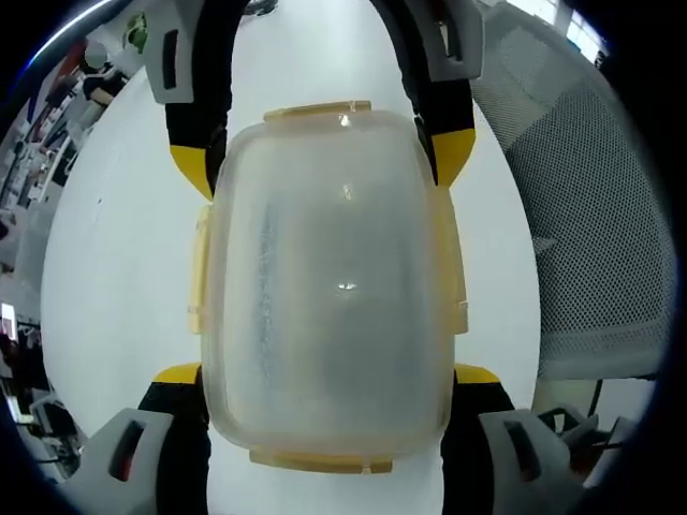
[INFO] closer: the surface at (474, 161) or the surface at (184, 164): The surface at (184, 164).
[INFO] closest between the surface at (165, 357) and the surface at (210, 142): The surface at (210, 142).
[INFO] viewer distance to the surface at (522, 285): 0.141 meters.
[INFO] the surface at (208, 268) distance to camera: 0.095 meters.
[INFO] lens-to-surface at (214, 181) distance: 0.106 meters.
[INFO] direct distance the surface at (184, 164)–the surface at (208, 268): 0.055 meters.
